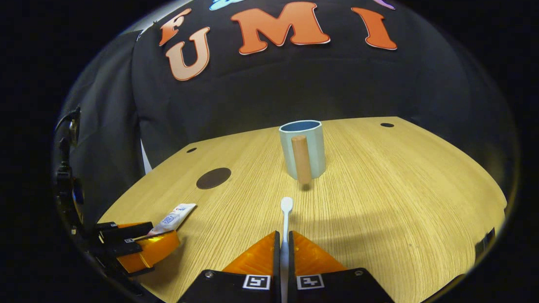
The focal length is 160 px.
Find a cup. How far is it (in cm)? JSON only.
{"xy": [313, 133], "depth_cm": 24.1}
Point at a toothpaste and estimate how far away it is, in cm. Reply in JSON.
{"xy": [170, 223], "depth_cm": 20.0}
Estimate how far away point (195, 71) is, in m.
0.492
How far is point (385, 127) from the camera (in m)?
0.450
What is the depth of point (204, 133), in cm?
70.2
